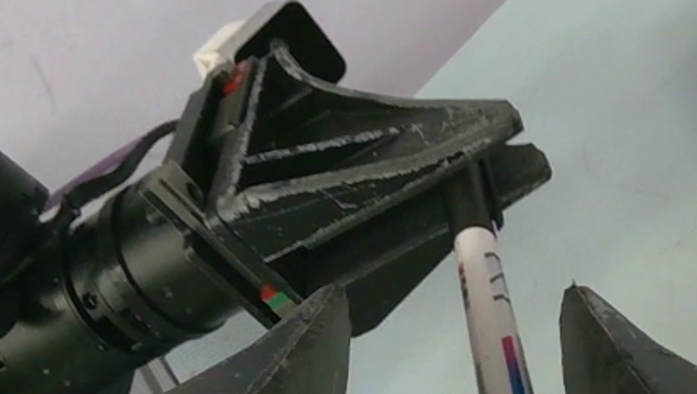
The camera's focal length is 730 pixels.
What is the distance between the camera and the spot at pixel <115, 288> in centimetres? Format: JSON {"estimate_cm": 24.7}
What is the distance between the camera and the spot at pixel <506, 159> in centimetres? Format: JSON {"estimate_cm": 19.8}
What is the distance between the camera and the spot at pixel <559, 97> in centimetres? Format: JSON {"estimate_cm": 56.1}
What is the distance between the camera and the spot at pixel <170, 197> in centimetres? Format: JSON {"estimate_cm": 20.8}
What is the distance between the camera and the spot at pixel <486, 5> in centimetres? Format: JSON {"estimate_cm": 78.9}
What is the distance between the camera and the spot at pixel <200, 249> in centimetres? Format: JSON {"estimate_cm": 21.0}
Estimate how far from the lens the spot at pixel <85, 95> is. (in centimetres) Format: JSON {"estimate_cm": 63.5}
